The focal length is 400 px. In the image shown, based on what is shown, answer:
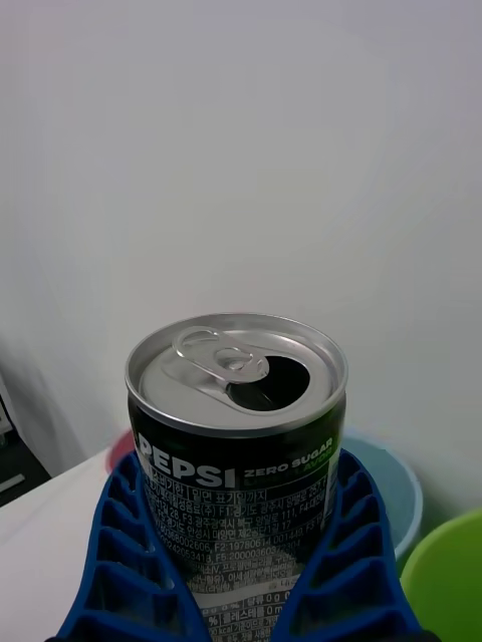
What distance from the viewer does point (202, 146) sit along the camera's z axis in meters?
0.378

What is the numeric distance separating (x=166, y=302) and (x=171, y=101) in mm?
242

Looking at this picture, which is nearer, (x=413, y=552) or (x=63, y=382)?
(x=413, y=552)

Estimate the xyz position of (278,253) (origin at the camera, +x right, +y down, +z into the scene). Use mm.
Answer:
(37, -63, 350)

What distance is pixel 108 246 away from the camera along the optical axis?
1.995 ft

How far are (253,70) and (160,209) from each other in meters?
0.201

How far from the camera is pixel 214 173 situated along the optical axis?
1.238ft

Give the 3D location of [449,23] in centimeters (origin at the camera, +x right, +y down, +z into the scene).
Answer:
(11.3, -16.0, 20.7)

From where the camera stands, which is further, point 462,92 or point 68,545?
point 68,545

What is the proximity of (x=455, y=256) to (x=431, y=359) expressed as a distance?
0.076m

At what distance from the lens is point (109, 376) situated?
0.821 meters

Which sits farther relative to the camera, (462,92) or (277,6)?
(277,6)

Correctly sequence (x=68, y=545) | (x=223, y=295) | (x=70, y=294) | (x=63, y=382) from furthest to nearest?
(x=63, y=382) > (x=70, y=294) > (x=68, y=545) > (x=223, y=295)

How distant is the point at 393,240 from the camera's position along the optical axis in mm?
268

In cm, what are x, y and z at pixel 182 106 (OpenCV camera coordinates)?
(-5.3, -21.1, 38.0)

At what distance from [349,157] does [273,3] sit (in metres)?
0.124

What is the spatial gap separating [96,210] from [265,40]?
385mm

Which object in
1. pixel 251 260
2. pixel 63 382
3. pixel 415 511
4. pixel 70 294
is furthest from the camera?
pixel 63 382

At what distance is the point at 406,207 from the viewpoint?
0.254 meters

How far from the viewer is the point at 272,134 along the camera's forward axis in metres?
0.313

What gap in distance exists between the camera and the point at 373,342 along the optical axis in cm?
30.9

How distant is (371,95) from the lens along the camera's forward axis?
24.7 cm

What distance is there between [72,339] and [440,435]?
828 millimetres
